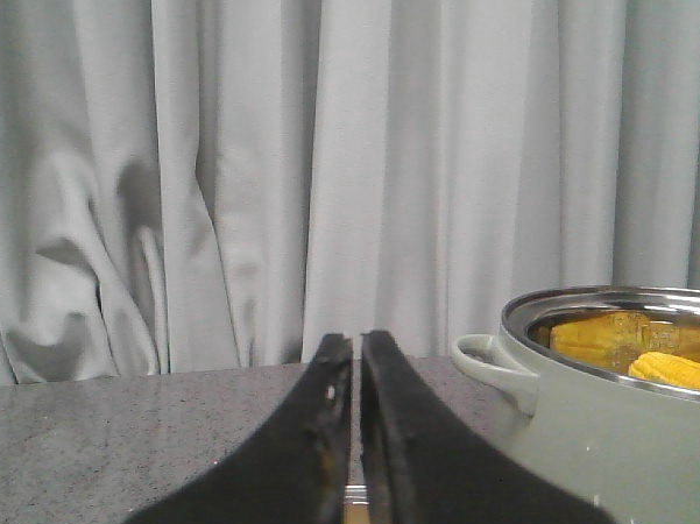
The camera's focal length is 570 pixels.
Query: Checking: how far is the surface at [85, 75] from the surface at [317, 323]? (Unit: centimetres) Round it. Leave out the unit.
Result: 37
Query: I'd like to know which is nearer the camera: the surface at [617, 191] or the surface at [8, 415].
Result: surface at [8, 415]
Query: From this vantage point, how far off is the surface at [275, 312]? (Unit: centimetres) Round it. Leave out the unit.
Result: 68
